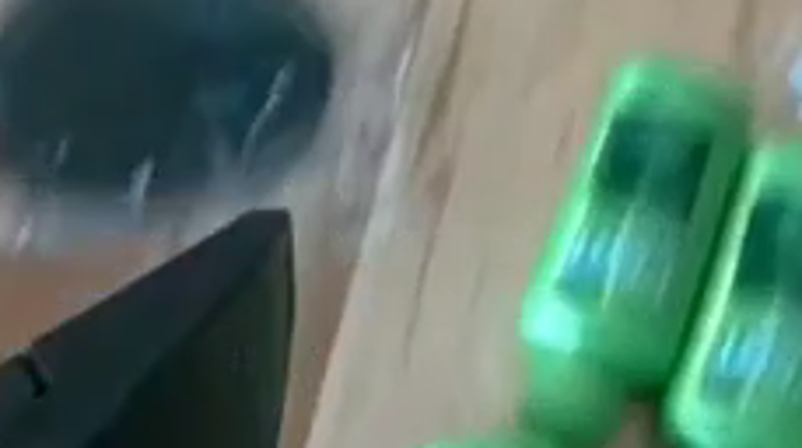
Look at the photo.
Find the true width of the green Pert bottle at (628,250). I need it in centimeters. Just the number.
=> 3.8
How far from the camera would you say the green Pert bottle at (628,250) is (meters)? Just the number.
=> 0.273
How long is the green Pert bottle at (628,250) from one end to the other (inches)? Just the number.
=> 4.0
